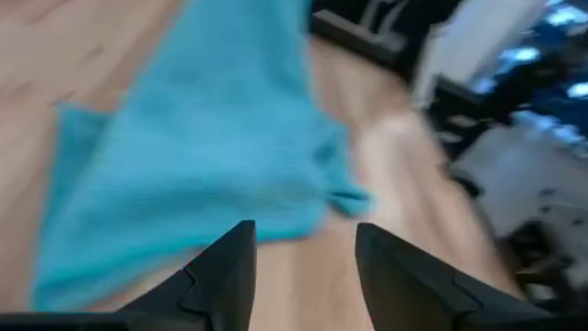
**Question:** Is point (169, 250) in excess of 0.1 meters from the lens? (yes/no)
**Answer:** Yes.

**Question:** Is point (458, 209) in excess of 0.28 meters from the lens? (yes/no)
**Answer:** Yes.

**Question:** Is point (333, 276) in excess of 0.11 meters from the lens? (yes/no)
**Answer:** Yes.

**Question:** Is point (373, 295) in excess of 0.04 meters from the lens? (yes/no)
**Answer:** Yes.

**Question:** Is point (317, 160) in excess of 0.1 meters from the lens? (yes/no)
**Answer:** Yes.

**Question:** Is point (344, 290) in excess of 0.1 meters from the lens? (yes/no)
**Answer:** Yes.

